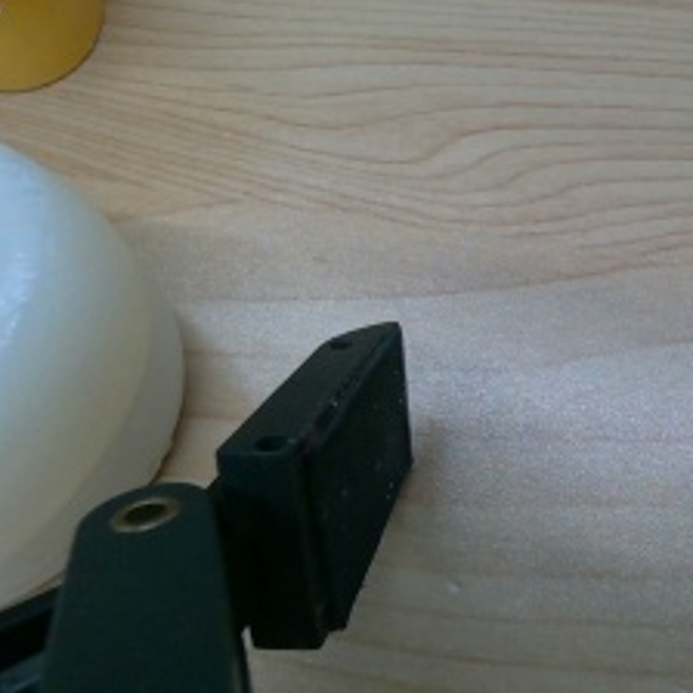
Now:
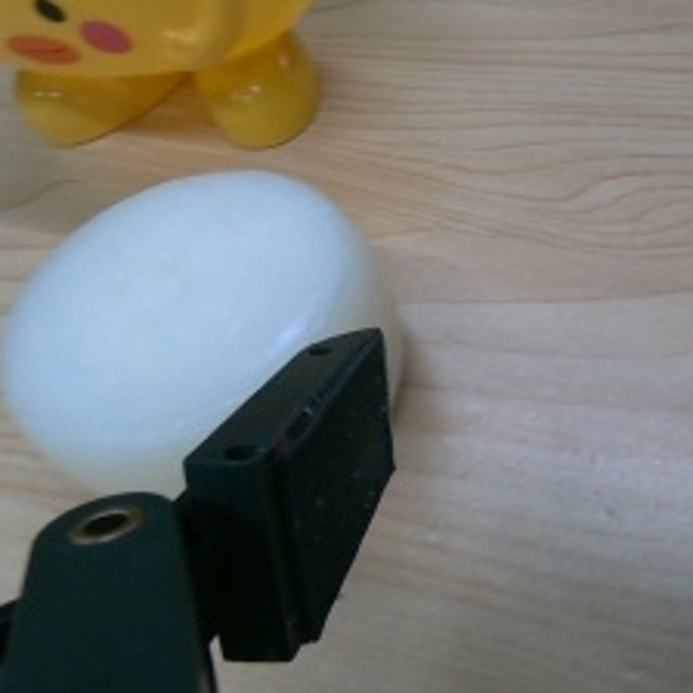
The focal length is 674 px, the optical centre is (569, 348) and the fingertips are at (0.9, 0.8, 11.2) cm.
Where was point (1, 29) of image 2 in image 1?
out of view
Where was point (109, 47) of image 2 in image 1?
out of view
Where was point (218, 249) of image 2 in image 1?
out of view
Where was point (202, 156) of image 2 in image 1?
out of view
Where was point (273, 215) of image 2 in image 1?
out of view
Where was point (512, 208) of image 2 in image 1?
[346, 173]
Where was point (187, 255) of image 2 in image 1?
out of view
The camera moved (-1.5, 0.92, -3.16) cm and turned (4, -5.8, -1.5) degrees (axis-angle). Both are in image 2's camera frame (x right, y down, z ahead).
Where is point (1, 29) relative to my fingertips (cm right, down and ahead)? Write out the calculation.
Match in image 1: out of view, so can't triangulate
Depth ≈ 15.3 cm
Right of the camera = (x - centre x) × depth / focal length = (1 - 569) × 15.3 / 674 = -12.9 cm
Down from the camera = (y - centre y) × depth / focal length = (29 - 348) × 15.3 / 674 = -7.2 cm
Offset = (right, down, depth) - fingertips = (-12.9, -7.2, 15.3) - (0.9, 0.8, 11.2) = (-13.8, -8.0, 4.1) cm
Would closing now pinch that exact spot? no
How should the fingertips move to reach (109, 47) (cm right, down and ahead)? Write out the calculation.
Match in image 1: out of view, so can't triangulate
Depth ≈ 15.6 cm
Right of the camera ≈ -10.8 cm
Down from the camera ≈ -7.0 cm
Offset = (right, down, depth) - fingertips = (-10.8, -7.0, 15.6) - (0.9, 0.8, 11.2) = (-11.7, -7.8, 4.4) cm
Would closing now pinch that exact spot? no
